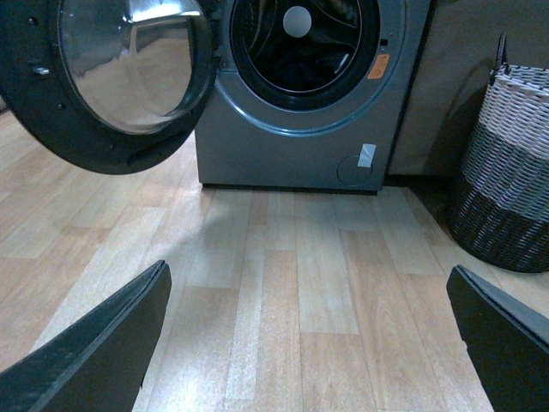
the spot at [358, 60] range from camera: 92 cm
measured depth of the spot at [300, 196]: 115 cm
the spot at [354, 269] camera range: 88 cm
the spot at [56, 220] observed depth: 98 cm
range to the spot at [476, 245]: 94 cm
the spot at [382, 33] z-depth: 86 cm
the spot at [275, 199] observed depth: 113 cm
